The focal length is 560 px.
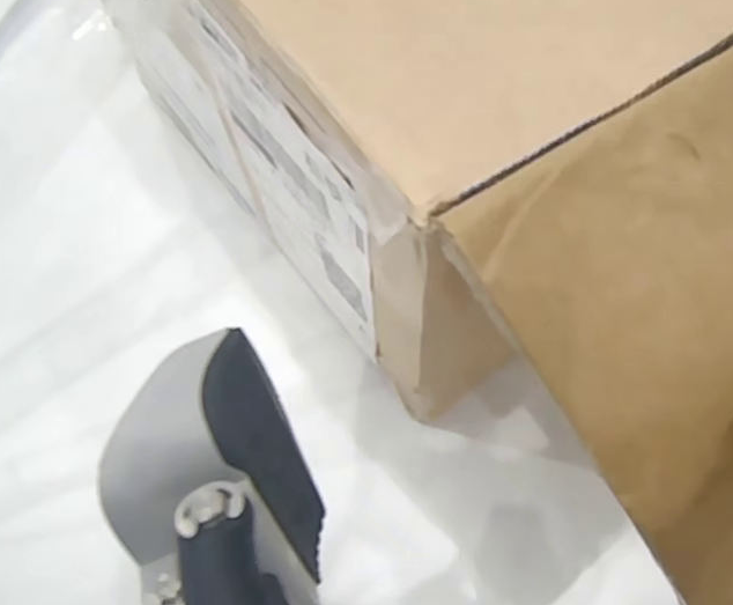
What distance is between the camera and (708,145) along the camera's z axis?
0.119 m

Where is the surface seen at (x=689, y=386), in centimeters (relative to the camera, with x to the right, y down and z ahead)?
(7.4, 1.9, 11.4)

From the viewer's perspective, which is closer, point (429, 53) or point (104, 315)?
point (429, 53)

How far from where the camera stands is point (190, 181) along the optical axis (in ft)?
1.031

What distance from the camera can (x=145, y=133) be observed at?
32.8 cm

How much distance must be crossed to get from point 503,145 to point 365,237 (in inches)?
1.78

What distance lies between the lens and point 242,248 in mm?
296

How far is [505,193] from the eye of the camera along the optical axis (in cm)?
11.1

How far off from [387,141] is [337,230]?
2.07 inches

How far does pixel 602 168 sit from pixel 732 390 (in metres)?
0.062

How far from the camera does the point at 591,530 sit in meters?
0.224

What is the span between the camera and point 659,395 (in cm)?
11.2

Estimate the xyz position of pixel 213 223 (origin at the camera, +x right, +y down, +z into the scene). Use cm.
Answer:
(-7.3, -3.8, 30.3)

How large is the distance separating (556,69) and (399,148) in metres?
0.042

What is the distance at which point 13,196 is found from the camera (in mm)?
315

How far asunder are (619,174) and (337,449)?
178 millimetres

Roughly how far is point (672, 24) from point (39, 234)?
289 millimetres

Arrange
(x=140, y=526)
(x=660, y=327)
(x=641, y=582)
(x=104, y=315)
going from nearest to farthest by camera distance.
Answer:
(x=140, y=526) → (x=660, y=327) → (x=641, y=582) → (x=104, y=315)

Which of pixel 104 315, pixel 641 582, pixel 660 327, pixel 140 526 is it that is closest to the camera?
pixel 140 526

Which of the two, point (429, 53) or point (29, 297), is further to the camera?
point (29, 297)

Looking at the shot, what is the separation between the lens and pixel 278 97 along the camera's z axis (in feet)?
0.471

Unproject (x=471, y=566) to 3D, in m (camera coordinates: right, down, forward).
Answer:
(0.042, 0.112, 0.223)

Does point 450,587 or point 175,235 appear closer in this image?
point 450,587
